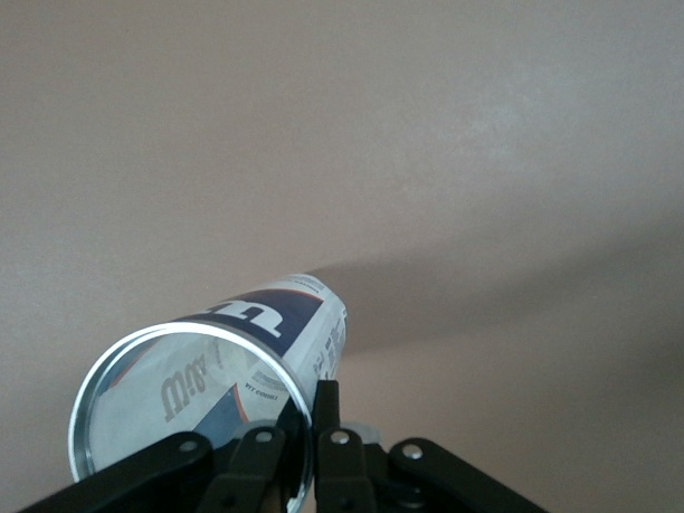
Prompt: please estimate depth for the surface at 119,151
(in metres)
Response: Depth: 0.339 metres.

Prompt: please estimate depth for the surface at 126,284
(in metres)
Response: Depth: 0.340 metres.

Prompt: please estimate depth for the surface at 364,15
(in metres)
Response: Depth: 0.347 metres.

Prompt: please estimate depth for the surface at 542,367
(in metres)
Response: Depth: 0.359 metres.

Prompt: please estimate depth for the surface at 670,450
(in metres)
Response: Depth: 0.366 metres.

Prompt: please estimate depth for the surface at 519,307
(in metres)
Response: Depth: 0.358 metres.

